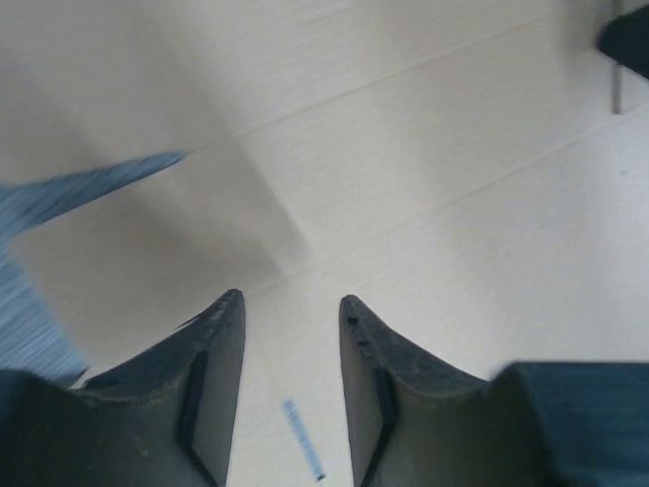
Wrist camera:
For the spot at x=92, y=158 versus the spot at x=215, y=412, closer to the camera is the spot at x=215, y=412.
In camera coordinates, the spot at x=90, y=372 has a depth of 0.159 m.
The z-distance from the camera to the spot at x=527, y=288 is 0.236 m.
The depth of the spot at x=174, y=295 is 0.162 m.
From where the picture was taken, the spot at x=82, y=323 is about 0.152 m away.
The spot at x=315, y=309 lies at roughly 0.189 m from the camera.
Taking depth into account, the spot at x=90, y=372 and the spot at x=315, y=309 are 0.092 m apart.
